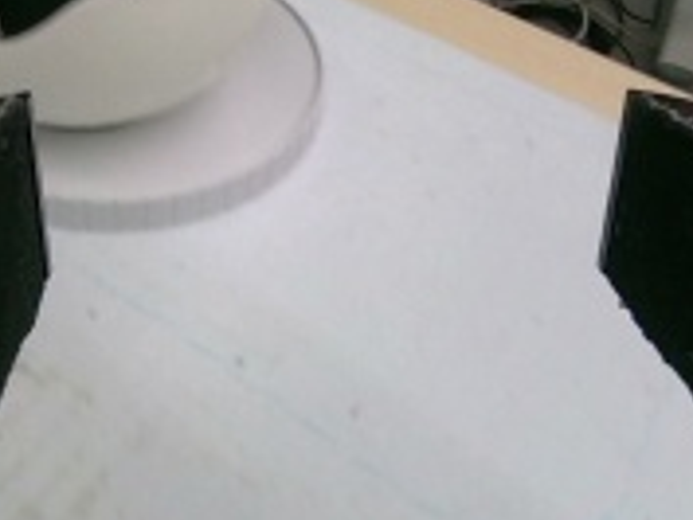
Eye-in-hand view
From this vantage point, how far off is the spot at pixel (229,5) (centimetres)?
26.0 centimetres.

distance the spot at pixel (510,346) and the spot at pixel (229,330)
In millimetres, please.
91 millimetres.

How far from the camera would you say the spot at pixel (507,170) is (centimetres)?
34.1 centimetres.

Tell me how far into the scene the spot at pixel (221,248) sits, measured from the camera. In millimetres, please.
290 millimetres.

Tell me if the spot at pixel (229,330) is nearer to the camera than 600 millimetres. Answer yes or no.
Yes.

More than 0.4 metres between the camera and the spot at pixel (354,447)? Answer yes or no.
No.

